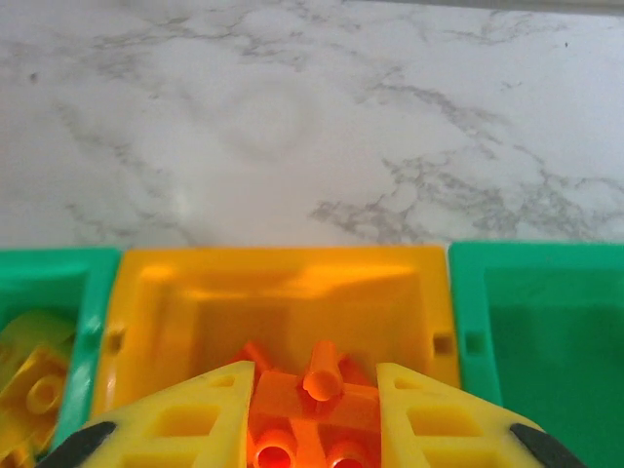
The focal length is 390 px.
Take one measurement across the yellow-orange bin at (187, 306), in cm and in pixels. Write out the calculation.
Real span ≈ 11.9 cm
Edges: (104, 334), (450, 305)
Apparent span = √((450 - 104)² + (334 - 305)²) = 347 px
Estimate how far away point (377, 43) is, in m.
0.263
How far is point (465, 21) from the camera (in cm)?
26.4
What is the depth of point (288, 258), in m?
0.138
